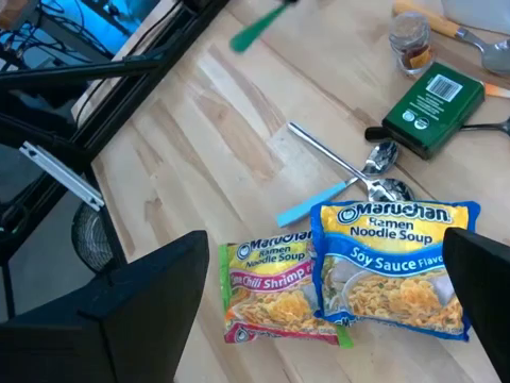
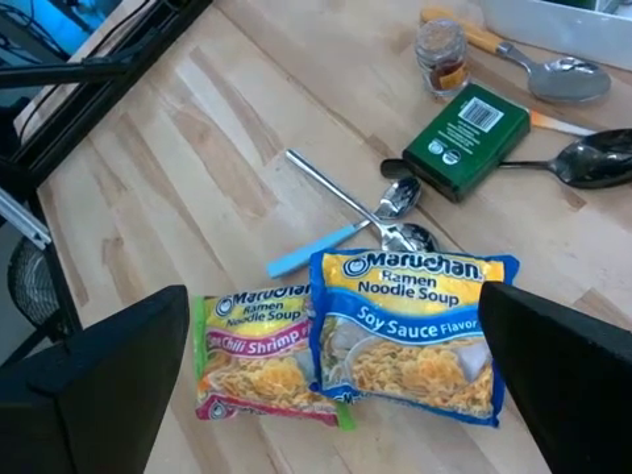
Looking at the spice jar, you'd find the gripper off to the left in this shot.
